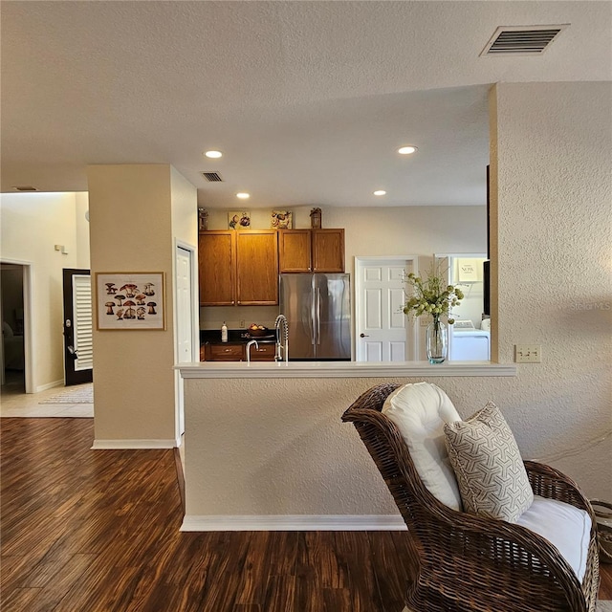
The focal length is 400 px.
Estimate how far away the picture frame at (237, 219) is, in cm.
547.3
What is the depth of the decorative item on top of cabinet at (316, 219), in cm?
532.8
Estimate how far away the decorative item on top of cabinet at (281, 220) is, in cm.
540.2
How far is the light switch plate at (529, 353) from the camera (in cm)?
235.0
